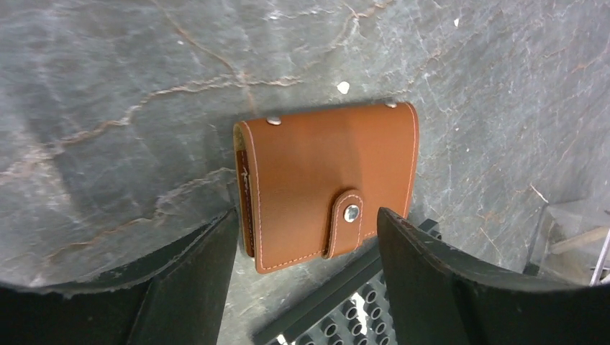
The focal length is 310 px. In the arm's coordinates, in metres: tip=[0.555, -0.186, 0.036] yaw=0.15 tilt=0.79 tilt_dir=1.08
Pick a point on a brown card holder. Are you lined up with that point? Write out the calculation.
Brown card holder: pixel (324, 165)
Going straight down, the gripper lands at: (303, 210)
Gap right in the picture ≈ 0.011 m
Gap up in the picture ≈ 0.022 m
Picture right, in the arm's axes = (cos(yaw), sin(yaw)) = (cos(0.15), sin(0.15)) = (0.989, 0.149)
Picture up, in the arm's axes = (-sin(yaw), cos(yaw)) = (-0.149, 0.989)
Move = gap right × picture right + gap up × picture up = 0.011 × (0.989, 0.149) + 0.022 × (-0.149, 0.989) = (0.008, 0.023) m
Goal = tip + move = (0.555, -0.186) + (0.008, 0.023) = (0.563, -0.163) m
Length of the move = √(0.008² + 0.023²) = 0.024 m
Lined up (within 0.02 m)? 0.024 ≥ 0.02, so no
